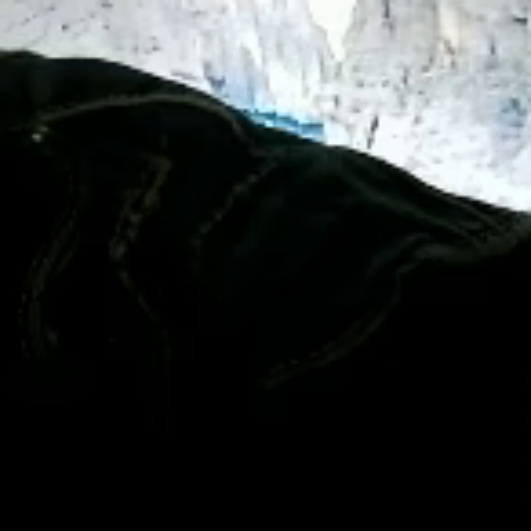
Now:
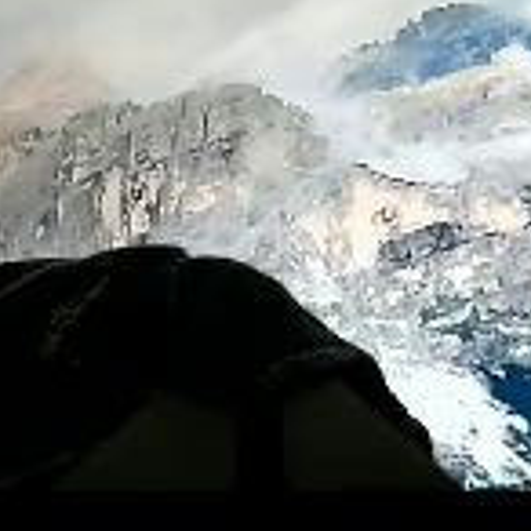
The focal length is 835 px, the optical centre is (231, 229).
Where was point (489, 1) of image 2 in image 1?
out of view
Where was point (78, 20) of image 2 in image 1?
out of view
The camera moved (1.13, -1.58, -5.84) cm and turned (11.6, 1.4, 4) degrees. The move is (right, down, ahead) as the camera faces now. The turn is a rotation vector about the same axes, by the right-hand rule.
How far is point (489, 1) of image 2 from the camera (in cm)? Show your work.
Match in image 1: out of view, so can't triangulate
Depth ≈ 39.0 cm
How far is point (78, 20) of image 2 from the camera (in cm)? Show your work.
Match in image 1: out of view, so can't triangulate
Depth ≈ 46.2 cm
